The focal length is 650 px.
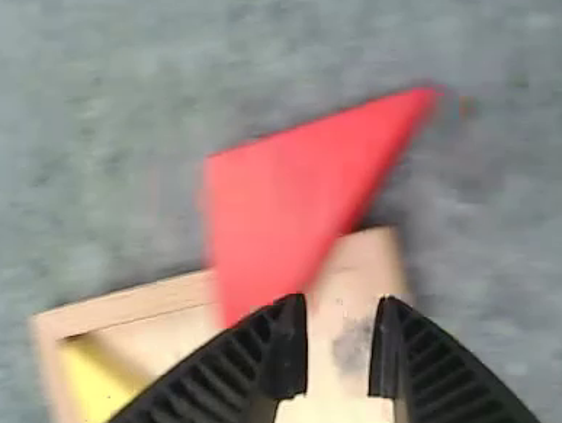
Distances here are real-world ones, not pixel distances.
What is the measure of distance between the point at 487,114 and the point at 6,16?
16.4 centimetres

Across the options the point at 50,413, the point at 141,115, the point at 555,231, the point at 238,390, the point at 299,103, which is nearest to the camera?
the point at 238,390

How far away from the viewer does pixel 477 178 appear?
0.178 metres

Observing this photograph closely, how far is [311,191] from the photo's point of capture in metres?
0.191

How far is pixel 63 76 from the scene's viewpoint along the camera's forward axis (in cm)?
22.8

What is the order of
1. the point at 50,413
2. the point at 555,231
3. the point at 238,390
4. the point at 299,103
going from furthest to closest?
the point at 50,413 → the point at 299,103 → the point at 555,231 → the point at 238,390

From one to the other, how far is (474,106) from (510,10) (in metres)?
0.027

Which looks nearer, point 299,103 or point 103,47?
point 299,103

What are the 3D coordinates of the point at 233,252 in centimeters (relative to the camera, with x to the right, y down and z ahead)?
(-1.5, 1.2, 20.4)

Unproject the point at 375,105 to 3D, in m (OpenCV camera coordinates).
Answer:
(0.027, -0.030, 0.183)

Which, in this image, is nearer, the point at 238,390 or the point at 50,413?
the point at 238,390

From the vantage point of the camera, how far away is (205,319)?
21.7 centimetres

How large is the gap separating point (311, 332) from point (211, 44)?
0.094 m

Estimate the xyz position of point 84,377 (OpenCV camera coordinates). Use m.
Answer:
(-0.067, 0.057, 0.235)

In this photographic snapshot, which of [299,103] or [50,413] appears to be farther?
[50,413]

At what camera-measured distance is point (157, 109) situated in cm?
21.5

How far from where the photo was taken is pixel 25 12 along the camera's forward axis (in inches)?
9.08

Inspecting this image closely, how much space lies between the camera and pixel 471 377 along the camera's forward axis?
104 mm

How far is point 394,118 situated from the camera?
7.10 inches

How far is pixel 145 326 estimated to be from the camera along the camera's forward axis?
0.742ft

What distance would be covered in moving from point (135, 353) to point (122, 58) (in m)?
0.098

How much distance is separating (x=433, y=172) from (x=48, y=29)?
0.136m
